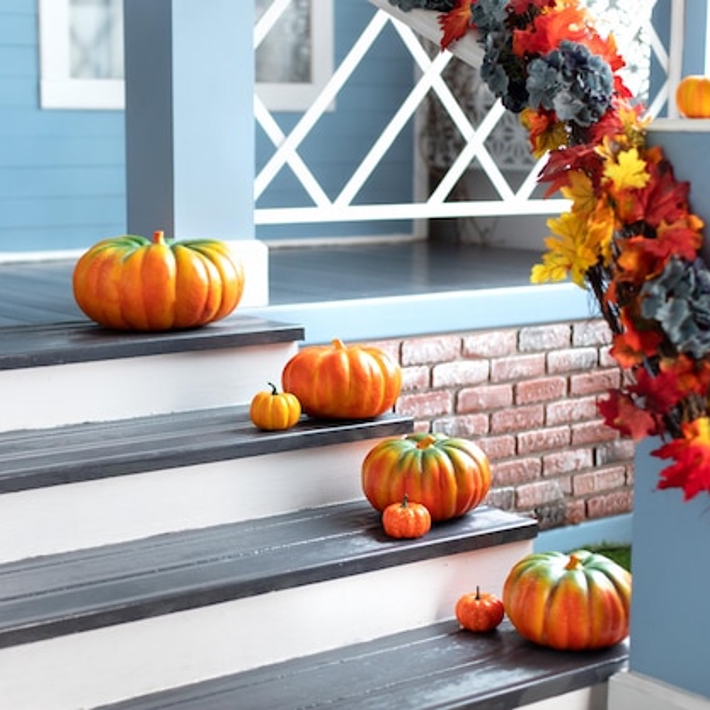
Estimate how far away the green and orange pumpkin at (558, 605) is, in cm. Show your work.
Endpoints: (502, 600), (631, 600)
Real size ≈ 25.8 cm
Size in pixels = 631 - 502 = 129 px
Focal length ≈ 1470 px
Distance from the camera = focal length * real size / size in pixels = 1470 * 25.8 / 129 = 294.0 cm
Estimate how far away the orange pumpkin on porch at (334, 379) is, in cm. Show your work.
Endpoints: (281, 379), (402, 379)
Real size ≈ 29.0 cm
Size in pixels = 402 - 281 = 121 px
Distance from the camera = focal length * real size / size in pixels = 1470 * 29.0 / 121 = 352.3 cm
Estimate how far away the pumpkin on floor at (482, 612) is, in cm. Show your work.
Endpoints: (454, 609), (504, 609)
Real size ≈ 10.6 cm
Size in pixels = 504 - 454 = 50 px
Distance from the camera = focal length * real size / size in pixels = 1470 * 10.6 / 50 = 311.6 cm
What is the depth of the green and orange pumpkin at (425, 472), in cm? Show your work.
Endpoints: (360, 477), (491, 477)
Real size ≈ 29.5 cm
Size in pixels = 491 - 360 = 131 px
Distance from the camera = focal length * real size / size in pixels = 1470 * 29.5 / 131 = 331.0 cm
